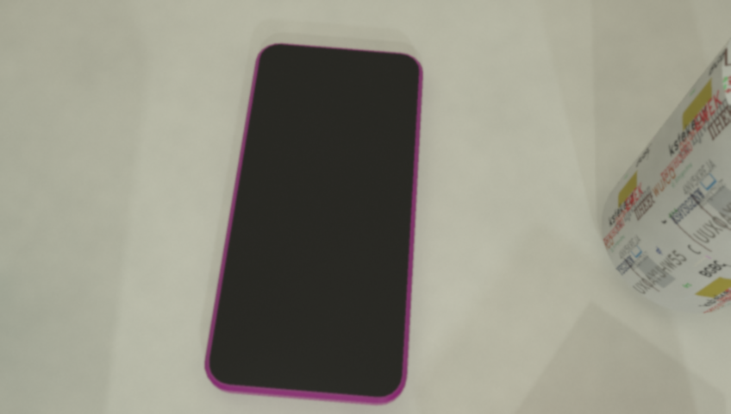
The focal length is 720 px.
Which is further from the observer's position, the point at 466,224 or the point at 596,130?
the point at 596,130

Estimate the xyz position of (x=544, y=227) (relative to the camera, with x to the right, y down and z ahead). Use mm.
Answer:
(76, 9, 309)

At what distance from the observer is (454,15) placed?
354mm

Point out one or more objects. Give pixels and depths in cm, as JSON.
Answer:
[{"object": "phone", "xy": [321, 229], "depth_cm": 29.6}]

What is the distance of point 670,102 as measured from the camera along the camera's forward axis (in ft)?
1.105

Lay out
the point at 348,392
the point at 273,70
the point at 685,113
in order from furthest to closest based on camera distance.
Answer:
the point at 273,70
the point at 348,392
the point at 685,113

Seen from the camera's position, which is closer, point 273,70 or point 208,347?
point 208,347

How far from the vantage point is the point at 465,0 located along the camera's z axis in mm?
358

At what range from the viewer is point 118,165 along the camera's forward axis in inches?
12.41

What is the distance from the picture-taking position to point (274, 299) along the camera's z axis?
0.283 meters

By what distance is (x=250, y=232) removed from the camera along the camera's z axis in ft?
0.968

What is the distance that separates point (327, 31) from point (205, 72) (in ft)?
0.201

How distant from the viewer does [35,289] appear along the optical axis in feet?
0.955

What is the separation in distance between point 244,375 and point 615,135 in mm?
194

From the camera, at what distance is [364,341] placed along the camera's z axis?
278 mm

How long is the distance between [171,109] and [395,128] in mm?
102

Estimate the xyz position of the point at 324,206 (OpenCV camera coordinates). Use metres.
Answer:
(-0.017, 0.000, 0.301)

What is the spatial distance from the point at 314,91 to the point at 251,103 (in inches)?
1.12
